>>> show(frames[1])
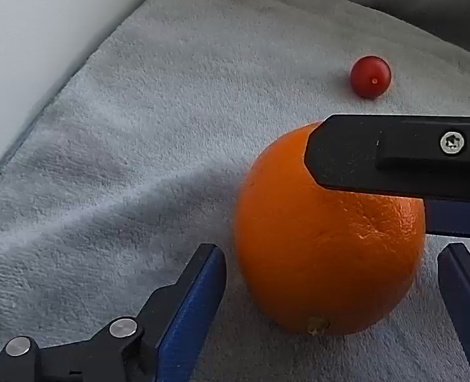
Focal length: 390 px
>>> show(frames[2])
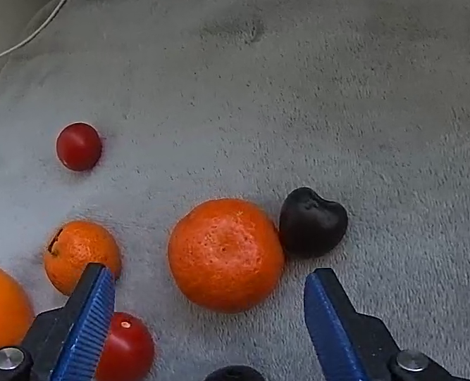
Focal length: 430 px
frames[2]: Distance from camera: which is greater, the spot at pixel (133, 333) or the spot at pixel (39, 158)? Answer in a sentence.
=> Of the spot at pixel (133, 333) and the spot at pixel (39, 158), the more remote from the camera is the spot at pixel (39, 158).
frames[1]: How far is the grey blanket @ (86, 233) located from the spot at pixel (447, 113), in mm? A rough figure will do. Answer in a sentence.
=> A string stretched from the grey blanket @ (86, 233) to the spot at pixel (447, 113) would measure 220 mm.
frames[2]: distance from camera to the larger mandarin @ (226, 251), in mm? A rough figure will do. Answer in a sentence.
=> Seen from the camera, the larger mandarin @ (226, 251) lies at a depth of 143 mm.
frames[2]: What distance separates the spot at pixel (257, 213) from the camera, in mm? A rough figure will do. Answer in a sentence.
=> By my estimate, the spot at pixel (257, 213) is 153 mm from the camera.
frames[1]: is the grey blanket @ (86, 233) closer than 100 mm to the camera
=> no
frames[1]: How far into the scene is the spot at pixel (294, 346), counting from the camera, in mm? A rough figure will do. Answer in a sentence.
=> The distance from the camera to the spot at pixel (294, 346) is 127 mm.
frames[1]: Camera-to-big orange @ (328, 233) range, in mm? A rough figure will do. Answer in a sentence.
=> The big orange @ (328, 233) lies at roughly 99 mm from the camera.
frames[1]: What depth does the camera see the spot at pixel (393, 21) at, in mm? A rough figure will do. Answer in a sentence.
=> The spot at pixel (393, 21) sits 275 mm from the camera.
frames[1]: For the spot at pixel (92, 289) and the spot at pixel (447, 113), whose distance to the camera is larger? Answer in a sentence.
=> Of the two, the spot at pixel (92, 289) and the spot at pixel (447, 113), the farther is the spot at pixel (447, 113).
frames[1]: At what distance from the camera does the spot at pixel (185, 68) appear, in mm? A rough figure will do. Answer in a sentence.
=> The distance between the camera and the spot at pixel (185, 68) comes out to 195 mm.
